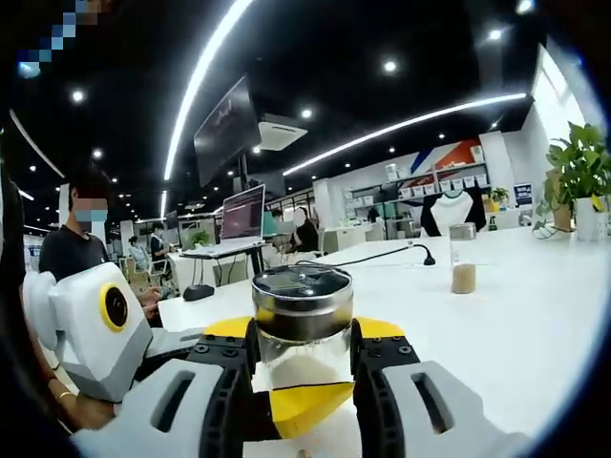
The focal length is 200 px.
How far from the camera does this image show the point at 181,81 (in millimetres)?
1732

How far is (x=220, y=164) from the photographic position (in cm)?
88.7

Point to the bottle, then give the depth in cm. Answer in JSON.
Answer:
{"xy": [302, 302], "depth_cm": 9.0}

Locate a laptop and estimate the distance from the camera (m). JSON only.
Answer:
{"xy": [242, 215], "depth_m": 0.919}

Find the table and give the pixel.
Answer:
[534, 324]

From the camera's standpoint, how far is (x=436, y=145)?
419.6cm

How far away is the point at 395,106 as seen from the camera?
3097mm

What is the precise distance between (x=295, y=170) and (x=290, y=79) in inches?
121.50

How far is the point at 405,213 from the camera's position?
16.433 feet

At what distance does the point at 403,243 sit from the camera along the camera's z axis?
944mm

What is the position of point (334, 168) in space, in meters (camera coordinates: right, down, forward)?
(0.965, -1.865, 5.988)

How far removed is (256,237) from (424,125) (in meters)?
4.948

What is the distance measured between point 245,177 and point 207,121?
0.412 meters

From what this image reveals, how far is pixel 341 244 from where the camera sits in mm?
3688

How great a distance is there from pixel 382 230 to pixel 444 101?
3204mm

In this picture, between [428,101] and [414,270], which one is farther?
[428,101]

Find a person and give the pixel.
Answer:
(71, 244)

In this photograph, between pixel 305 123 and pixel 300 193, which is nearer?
pixel 305 123

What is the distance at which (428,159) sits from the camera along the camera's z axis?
4446 mm

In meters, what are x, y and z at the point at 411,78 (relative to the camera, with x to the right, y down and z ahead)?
(1.745, -2.414, 2.208)

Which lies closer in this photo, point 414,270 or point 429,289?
point 429,289
